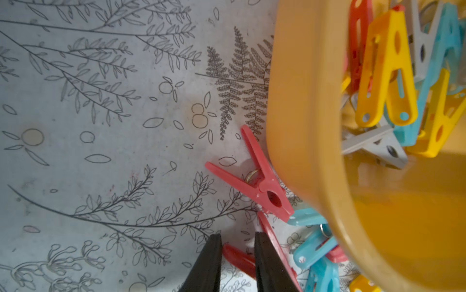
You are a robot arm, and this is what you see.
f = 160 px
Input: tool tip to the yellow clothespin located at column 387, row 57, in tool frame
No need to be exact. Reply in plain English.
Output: To get to the yellow clothespin located at column 387, row 57: 8 centimeters to the right, 9 centimeters up and 3 centimeters forward.
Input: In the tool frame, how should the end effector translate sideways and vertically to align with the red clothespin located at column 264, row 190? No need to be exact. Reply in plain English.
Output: The in-plane displacement from the gripper axis to the red clothespin located at column 264, row 190 amounts to 2 centimeters to the right and 3 centimeters up.
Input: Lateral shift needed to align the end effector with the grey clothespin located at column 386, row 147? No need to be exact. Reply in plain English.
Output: Roughly 9 centimeters to the right for the grey clothespin located at column 386, row 147.
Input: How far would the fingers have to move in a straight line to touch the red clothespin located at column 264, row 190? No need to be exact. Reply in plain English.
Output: It's 3 centimeters.
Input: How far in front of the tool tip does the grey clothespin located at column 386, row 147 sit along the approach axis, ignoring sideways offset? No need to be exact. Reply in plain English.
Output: Something like 3 centimeters.
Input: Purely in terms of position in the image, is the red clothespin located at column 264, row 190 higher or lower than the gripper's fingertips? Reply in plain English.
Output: In the image, the red clothespin located at column 264, row 190 appears higher than the gripper's fingertips.
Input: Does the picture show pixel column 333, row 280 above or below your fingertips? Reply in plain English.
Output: In the picture, pixel column 333, row 280 is below the fingertips.
